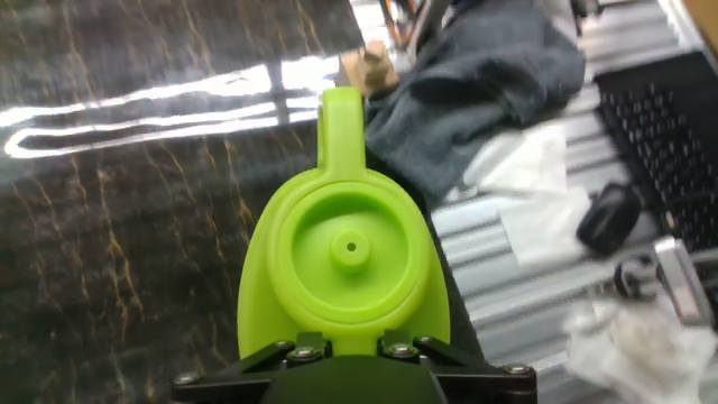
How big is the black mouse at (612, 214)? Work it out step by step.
Real size ≈ 9.8 cm
Opposite edges: (591, 248), (630, 188)
Size in pixels = sqrt((630 - 591)^2 + (248 - 188)^2) = 72 px
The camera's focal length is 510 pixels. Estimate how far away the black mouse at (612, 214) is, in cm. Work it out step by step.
Depth = focal length * real size / size in pixels = 510 * 9.8 / 72 = 69.4 cm
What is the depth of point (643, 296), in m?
0.597
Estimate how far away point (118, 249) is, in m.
0.573
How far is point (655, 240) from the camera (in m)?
0.681
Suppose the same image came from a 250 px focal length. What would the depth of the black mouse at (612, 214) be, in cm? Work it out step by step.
Depth = focal length * real size / size in pixels = 250 * 9.8 / 72 = 34.0 cm
